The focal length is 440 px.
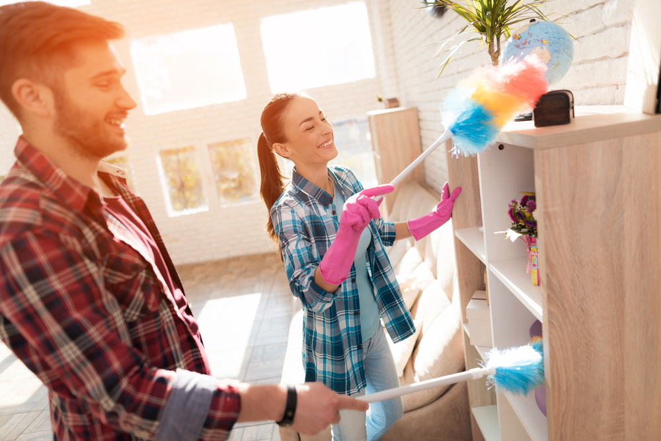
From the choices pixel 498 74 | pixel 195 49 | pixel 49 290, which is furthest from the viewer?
pixel 195 49

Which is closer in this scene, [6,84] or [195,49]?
[6,84]

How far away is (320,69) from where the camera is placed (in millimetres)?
5754

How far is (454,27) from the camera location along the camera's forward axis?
2586mm

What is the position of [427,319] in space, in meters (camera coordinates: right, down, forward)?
(0.51, 0.52, 2.29)

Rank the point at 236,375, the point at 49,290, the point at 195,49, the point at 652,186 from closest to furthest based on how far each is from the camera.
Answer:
the point at 49,290 < the point at 652,186 < the point at 236,375 < the point at 195,49

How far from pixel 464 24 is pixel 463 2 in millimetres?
133

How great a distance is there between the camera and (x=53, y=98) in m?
0.87

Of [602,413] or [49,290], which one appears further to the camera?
[602,413]

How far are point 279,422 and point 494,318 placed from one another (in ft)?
2.51

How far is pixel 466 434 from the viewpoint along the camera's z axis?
2012mm

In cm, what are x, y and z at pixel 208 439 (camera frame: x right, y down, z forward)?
(-25, 45, 90)

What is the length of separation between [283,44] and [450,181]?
4630 mm

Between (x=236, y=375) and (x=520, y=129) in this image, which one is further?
(x=236, y=375)

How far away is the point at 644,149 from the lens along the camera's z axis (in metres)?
0.91

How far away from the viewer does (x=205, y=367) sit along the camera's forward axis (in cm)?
117

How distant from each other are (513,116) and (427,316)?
1.45 meters

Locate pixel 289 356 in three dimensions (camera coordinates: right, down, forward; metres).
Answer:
(-0.24, 0.79, 2.57)

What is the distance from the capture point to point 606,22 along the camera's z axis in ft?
4.05

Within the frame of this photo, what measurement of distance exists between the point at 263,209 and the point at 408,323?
4.07m

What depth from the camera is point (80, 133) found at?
0.91 m

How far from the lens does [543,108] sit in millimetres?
1016

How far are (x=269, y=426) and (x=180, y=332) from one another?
1856mm
